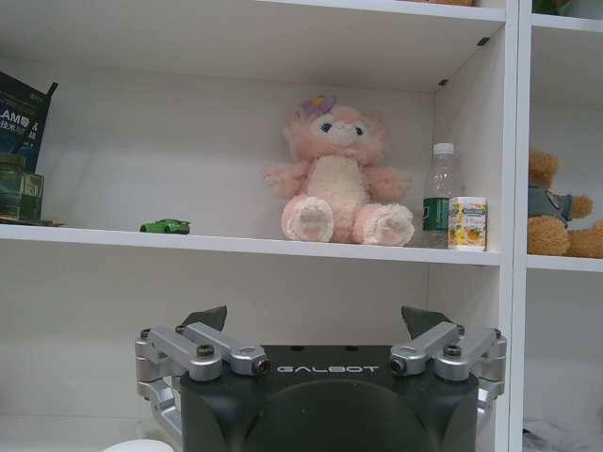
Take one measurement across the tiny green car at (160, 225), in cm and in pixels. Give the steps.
Physical size ~ 7.5 cm
Edge pixels: (141, 225), (188, 227)
Size in the image = sqrt((188 - 141)**2 + (227 - 225)**2) = 47 px
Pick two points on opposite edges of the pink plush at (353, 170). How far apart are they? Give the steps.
Physical size ~ 22.7 cm
Edge pixels: (269, 166), (403, 173)
Size in the image = sqrt((403 - 269)**2 + (173 - 166)**2) = 134 px
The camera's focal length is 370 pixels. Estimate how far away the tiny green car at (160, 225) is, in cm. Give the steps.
Depth = focal length * physical size / size in the image = 370 * 7.5 / 47 = 59.0 cm
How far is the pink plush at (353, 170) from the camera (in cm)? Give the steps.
Depth = focal length * physical size / size in the image = 370 * 22.7 / 134 = 62.7 cm
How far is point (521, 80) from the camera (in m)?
0.519
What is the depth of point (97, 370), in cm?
69.2
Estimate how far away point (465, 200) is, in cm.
53.8
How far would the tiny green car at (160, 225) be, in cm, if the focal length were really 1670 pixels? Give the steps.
Depth = focal length * physical size / size in the image = 1670 * 7.5 / 47 = 266.5 cm
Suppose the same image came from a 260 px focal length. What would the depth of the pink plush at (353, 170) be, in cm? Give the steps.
Depth = focal length * physical size / size in the image = 260 * 22.7 / 134 = 44.0 cm
